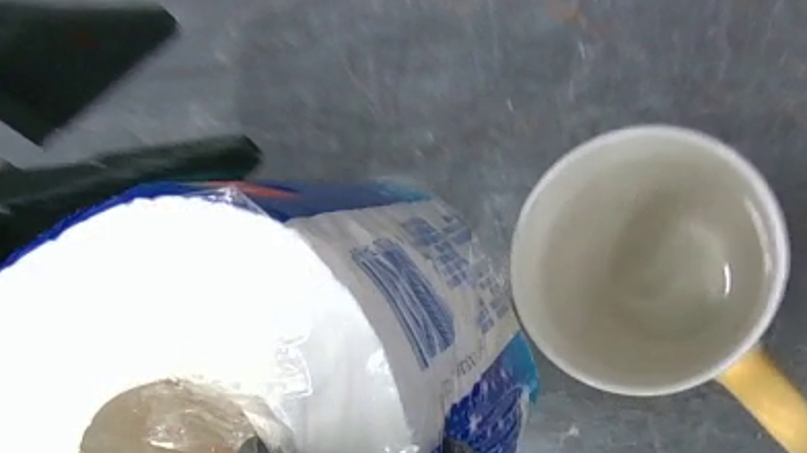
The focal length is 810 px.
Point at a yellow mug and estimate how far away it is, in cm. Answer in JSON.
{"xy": [651, 262], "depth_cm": 33.1}
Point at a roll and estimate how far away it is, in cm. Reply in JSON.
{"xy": [190, 429], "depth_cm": 14.7}
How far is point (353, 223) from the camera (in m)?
0.149
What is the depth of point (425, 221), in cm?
17.9
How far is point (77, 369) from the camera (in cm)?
14.5
